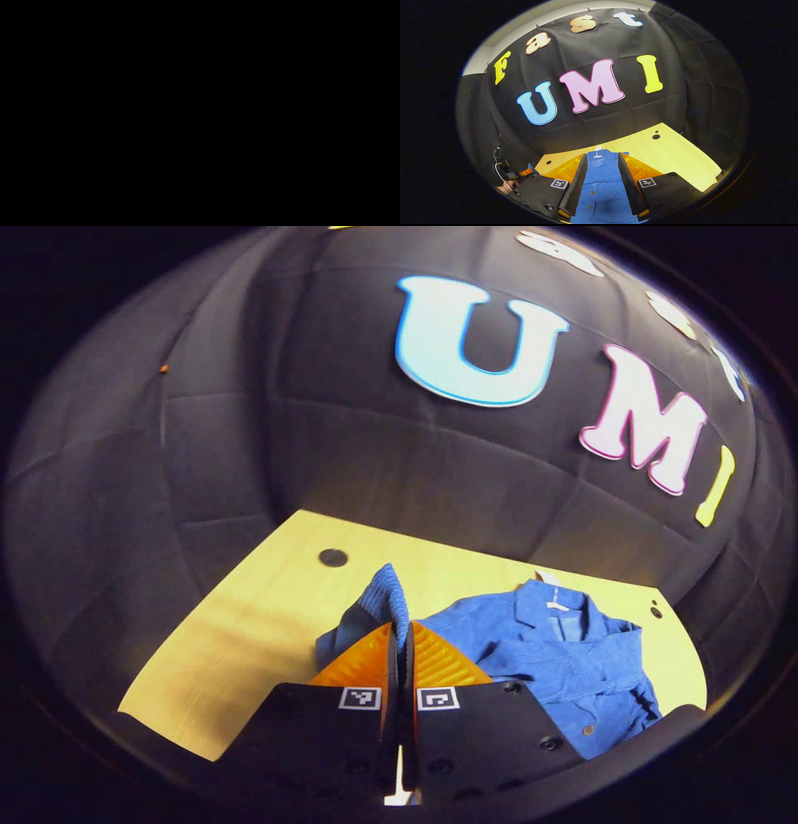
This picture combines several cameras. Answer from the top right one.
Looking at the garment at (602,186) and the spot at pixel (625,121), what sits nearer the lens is the garment at (602,186).
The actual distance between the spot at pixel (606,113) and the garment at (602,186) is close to 0.496 metres.
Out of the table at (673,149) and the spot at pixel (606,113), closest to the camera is the table at (673,149).
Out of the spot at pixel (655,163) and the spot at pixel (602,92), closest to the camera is the spot at pixel (655,163).
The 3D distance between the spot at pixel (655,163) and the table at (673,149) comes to 0.146 metres.
